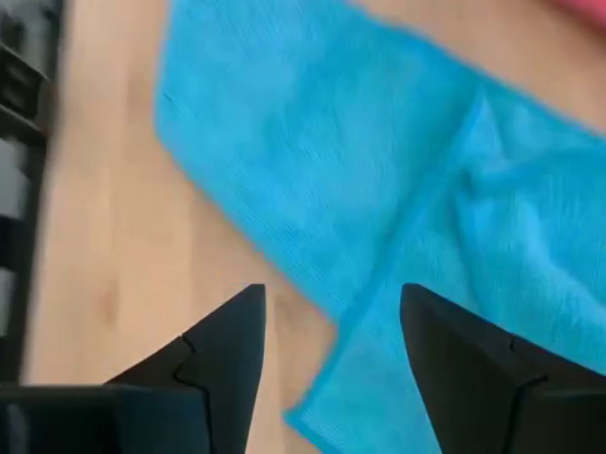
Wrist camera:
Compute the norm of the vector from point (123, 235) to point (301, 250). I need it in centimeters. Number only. 10.9
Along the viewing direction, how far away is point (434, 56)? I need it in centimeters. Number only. 22.1
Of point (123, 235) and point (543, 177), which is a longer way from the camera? point (123, 235)
